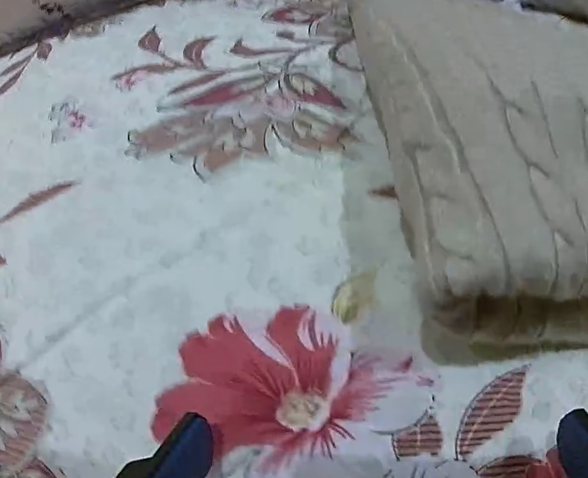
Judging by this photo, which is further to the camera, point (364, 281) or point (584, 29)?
point (584, 29)

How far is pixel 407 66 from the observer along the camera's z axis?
12.8 centimetres

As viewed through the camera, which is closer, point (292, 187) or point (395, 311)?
point (395, 311)

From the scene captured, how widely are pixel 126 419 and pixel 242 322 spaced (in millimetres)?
51

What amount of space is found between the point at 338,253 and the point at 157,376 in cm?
7.6

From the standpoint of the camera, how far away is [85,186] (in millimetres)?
175

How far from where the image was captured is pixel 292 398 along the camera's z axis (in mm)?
121

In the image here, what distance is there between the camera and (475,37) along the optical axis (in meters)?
0.134

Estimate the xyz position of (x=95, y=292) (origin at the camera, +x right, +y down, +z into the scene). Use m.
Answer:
(-0.075, 0.016, 0.143)

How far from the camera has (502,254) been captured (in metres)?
0.088

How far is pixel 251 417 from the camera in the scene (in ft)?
0.388

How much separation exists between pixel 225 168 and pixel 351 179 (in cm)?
5.3

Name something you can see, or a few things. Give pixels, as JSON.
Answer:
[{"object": "folded beige cable-knit sweater", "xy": [580, 175]}]

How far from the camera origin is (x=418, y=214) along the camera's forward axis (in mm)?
106

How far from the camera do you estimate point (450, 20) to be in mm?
147

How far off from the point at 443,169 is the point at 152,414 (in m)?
0.112

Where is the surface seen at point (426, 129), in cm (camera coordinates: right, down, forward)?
(3.6, -3.2, 11.2)

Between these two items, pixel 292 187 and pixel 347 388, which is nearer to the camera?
pixel 347 388
